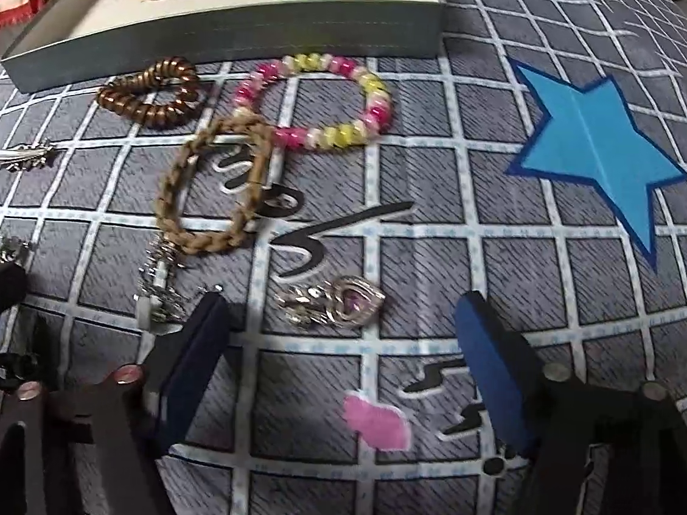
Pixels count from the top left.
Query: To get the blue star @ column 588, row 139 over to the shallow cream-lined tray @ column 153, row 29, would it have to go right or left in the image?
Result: left
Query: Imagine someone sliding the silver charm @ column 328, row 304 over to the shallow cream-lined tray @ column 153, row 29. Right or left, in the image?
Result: left
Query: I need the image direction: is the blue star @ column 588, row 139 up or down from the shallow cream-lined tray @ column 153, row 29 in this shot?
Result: down
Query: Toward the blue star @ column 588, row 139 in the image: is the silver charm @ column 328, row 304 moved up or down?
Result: up
